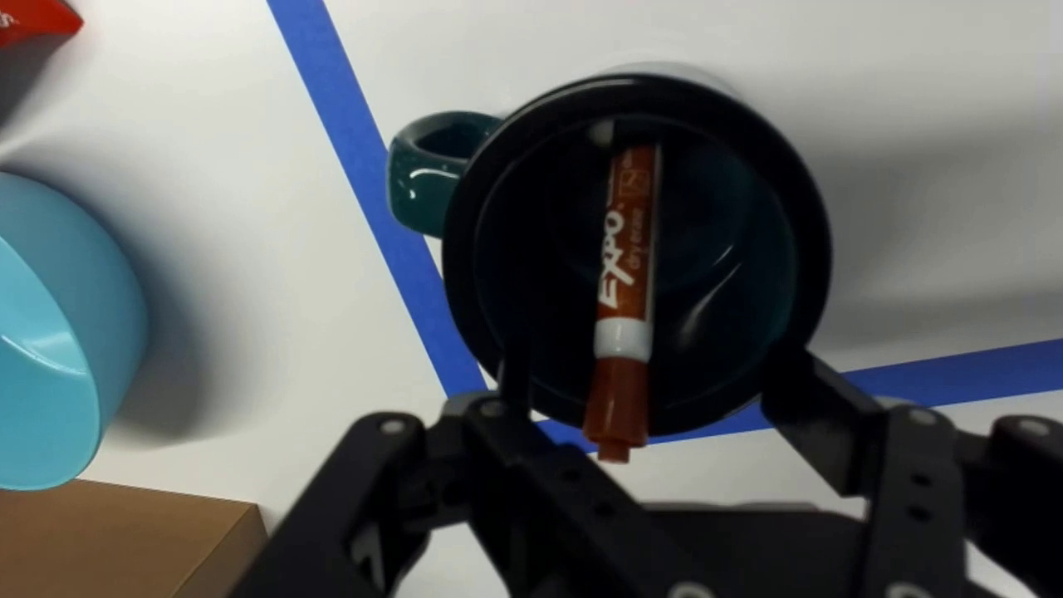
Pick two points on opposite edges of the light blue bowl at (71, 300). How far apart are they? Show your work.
Actual size ≈ 13.5 cm
Edges: (73, 203), (73, 477)
Apparent size = 477 - 203 = 274 px
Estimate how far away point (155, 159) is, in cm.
28.6
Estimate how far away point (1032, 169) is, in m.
0.214
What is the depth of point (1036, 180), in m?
0.215
